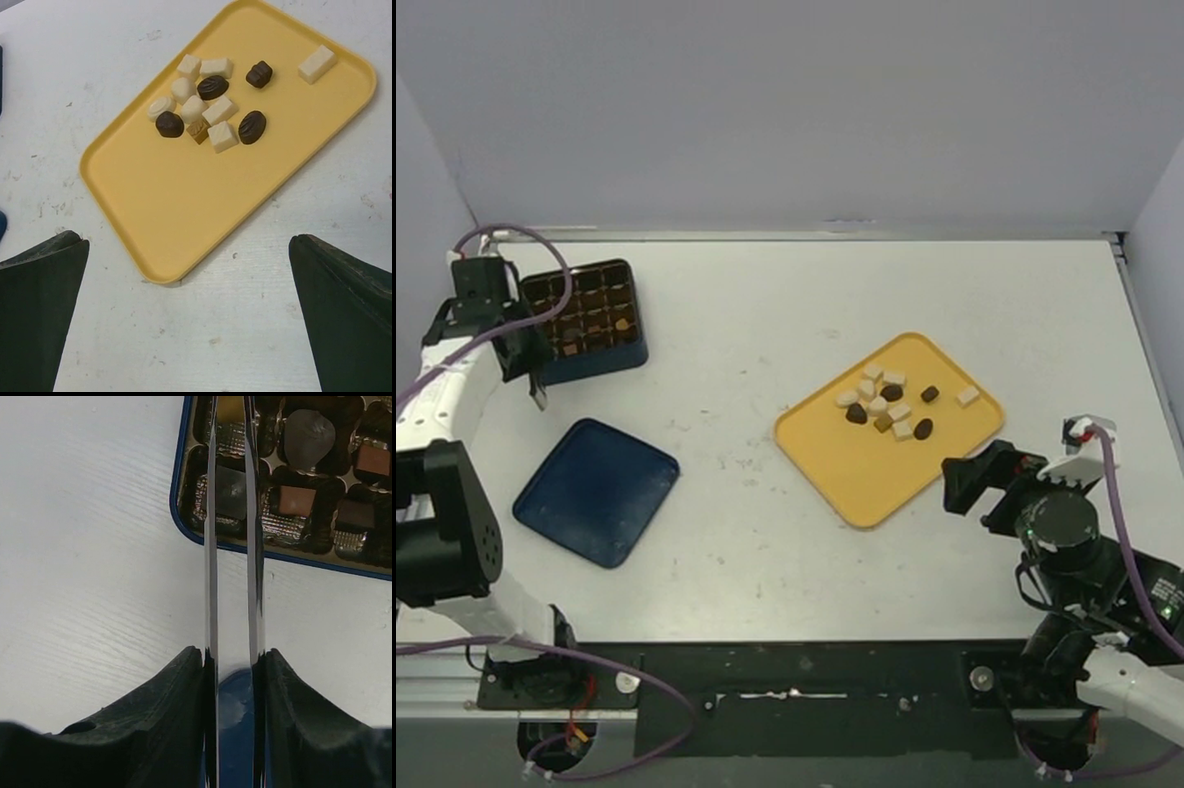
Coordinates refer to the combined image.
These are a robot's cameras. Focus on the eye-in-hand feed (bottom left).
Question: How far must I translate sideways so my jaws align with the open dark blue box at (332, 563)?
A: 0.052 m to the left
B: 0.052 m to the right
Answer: B

